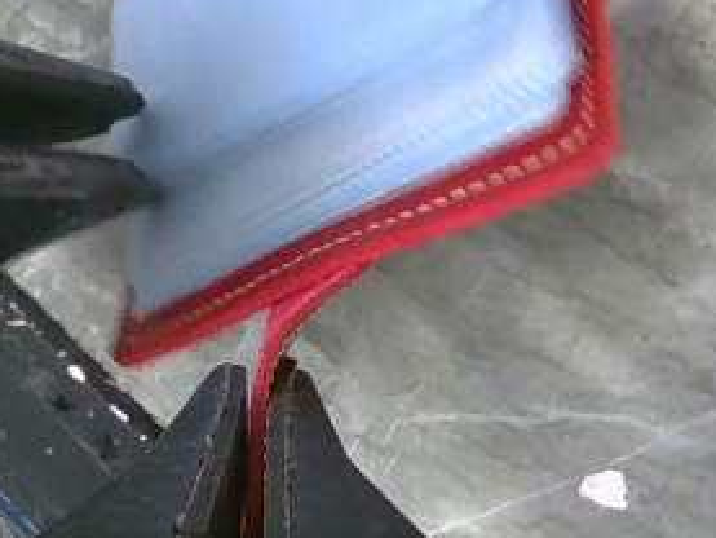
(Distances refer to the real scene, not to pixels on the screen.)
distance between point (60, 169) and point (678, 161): 10 centimeters
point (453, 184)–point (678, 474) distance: 8 centimeters
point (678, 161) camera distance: 18 centimeters
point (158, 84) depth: 20 centimeters
